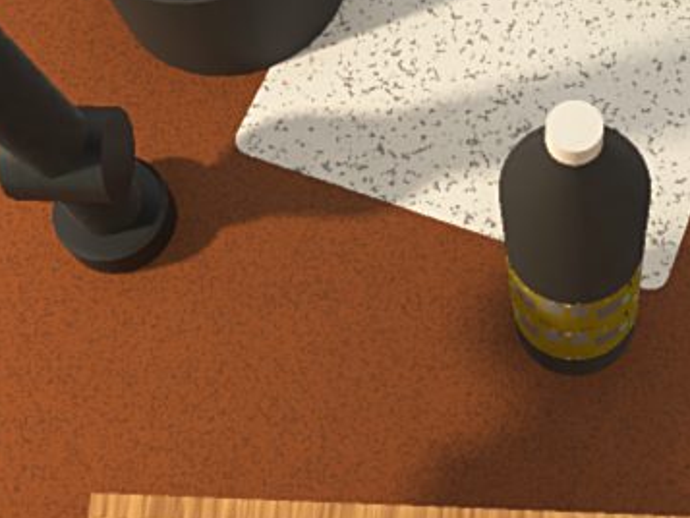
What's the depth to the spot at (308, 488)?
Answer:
37.8 inches
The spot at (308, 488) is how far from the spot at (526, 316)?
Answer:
8.1 inches
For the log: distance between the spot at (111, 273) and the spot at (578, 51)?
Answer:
15.7 inches
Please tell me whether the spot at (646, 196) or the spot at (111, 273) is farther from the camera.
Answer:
The spot at (111, 273)
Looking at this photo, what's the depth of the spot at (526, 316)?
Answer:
34.7 inches
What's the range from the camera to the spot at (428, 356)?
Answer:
38.6 inches
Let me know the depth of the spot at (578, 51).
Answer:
41.4 inches
